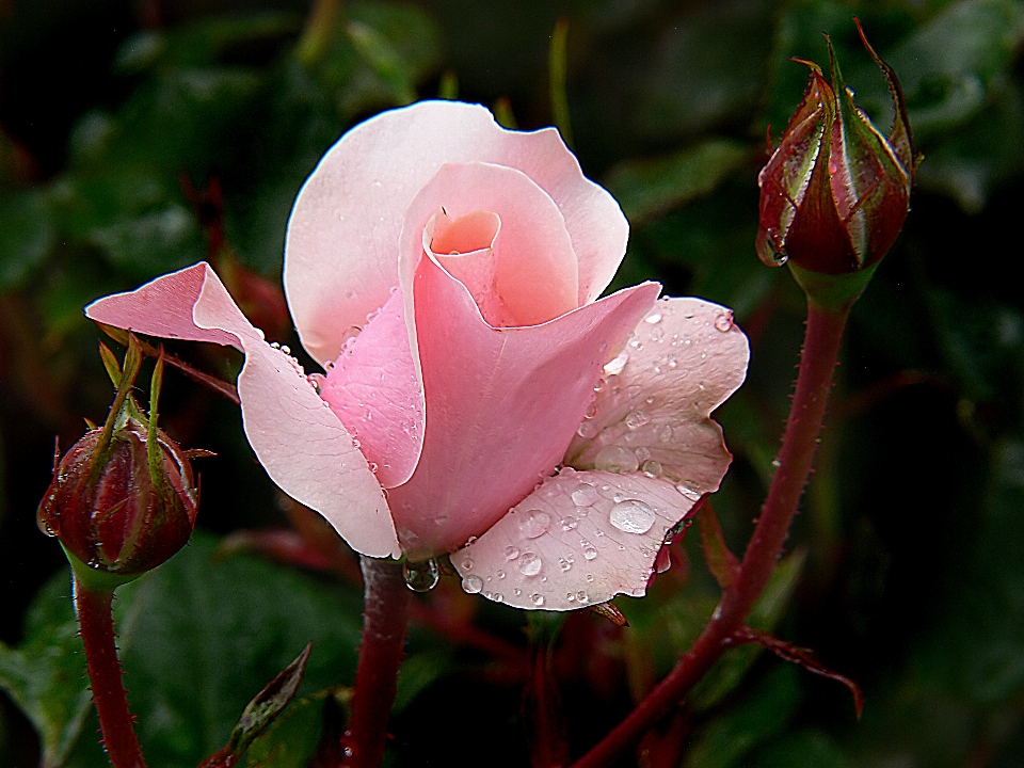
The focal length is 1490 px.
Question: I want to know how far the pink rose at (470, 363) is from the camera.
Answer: I'd say 15cm.

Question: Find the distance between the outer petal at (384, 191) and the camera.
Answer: 16cm from the camera.

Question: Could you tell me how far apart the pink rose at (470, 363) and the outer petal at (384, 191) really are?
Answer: The distance is about 3cm.

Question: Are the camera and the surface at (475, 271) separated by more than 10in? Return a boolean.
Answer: False

